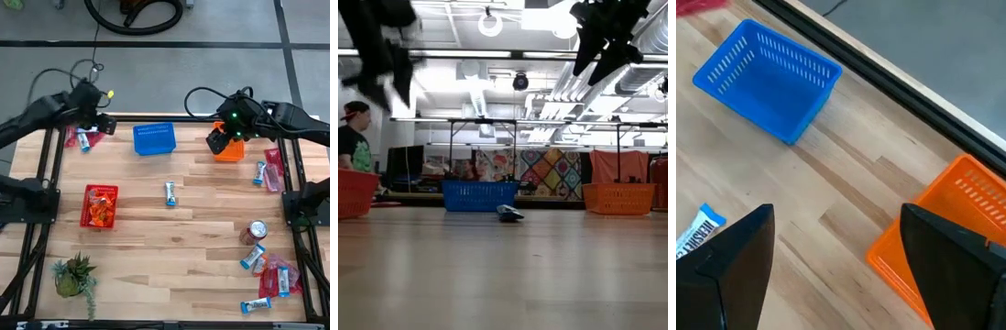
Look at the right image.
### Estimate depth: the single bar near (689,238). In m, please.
0.332

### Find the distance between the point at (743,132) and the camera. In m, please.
0.391

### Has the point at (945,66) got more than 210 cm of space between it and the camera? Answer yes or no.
No

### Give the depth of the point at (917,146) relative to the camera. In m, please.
0.385

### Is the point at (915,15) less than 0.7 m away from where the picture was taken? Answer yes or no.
No

